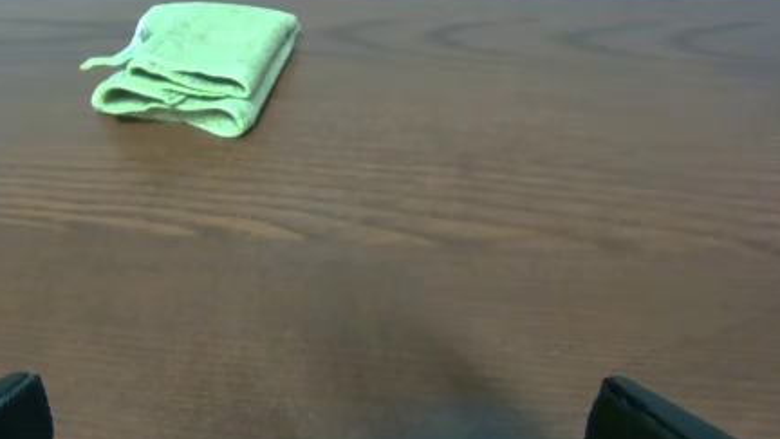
the cloth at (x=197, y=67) distance along gripper axis: 32.4 cm.
the cloth left-right offset from the gripper axis: 7.8 cm left.
